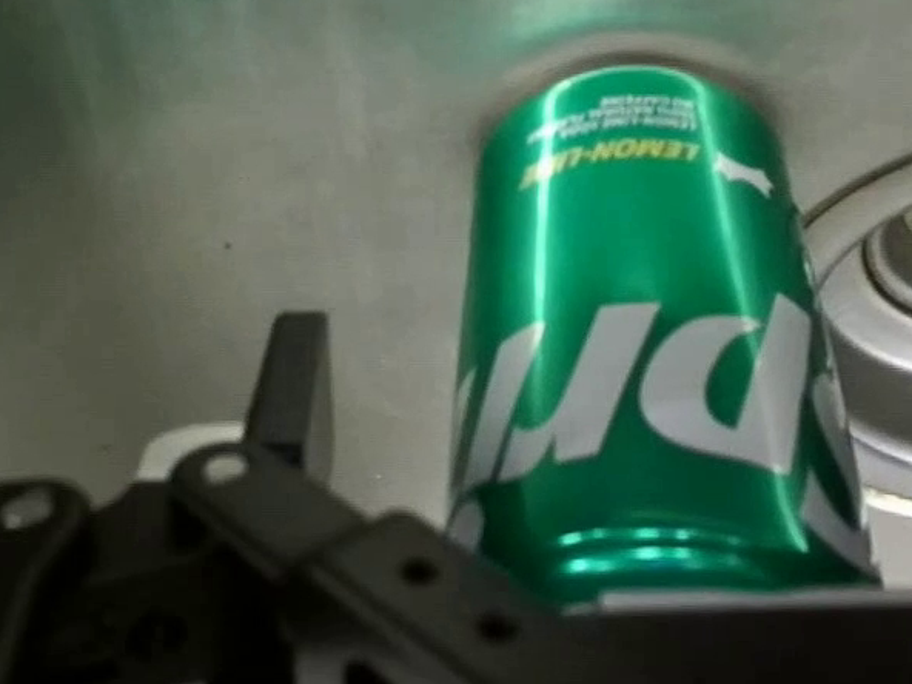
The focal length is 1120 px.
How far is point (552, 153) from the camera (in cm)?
18.4
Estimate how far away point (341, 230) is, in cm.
22.7
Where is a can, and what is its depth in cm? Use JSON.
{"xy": [618, 244], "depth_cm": 16.2}
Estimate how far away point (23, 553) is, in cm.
10.0
